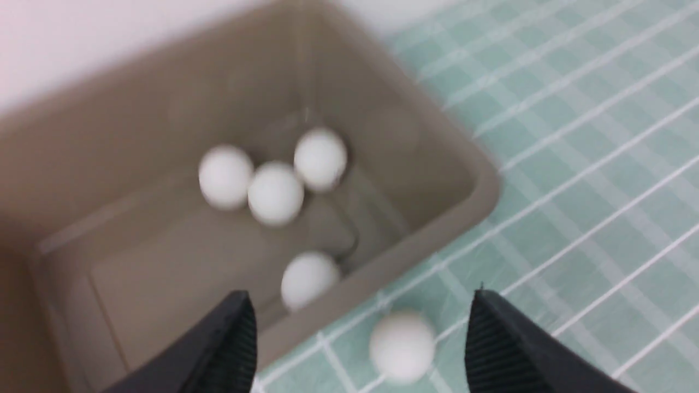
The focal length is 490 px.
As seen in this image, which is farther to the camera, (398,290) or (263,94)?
(263,94)

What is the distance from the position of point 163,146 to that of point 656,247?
0.360 metres

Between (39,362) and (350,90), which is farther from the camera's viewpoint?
(350,90)

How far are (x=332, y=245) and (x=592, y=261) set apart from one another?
17.9 centimetres

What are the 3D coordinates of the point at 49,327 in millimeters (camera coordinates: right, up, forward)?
(-196, -81, 322)

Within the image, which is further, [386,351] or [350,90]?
[350,90]

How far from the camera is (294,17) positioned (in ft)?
1.174

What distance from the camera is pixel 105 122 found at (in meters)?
0.327

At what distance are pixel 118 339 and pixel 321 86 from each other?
233 millimetres

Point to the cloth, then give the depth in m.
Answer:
[574, 219], 0.357 m

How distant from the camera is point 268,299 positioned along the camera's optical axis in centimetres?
32.7

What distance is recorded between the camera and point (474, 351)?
4.42 inches

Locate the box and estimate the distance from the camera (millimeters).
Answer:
[486,185], 269 millimeters

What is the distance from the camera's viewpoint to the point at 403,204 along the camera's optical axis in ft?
1.181

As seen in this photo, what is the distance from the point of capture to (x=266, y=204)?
33.4cm

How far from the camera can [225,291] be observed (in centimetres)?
33.1

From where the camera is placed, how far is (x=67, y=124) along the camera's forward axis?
314 mm

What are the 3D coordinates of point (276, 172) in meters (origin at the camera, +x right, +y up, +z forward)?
(-0.052, 0.021, 0.339)

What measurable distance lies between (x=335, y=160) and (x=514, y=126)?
0.156m
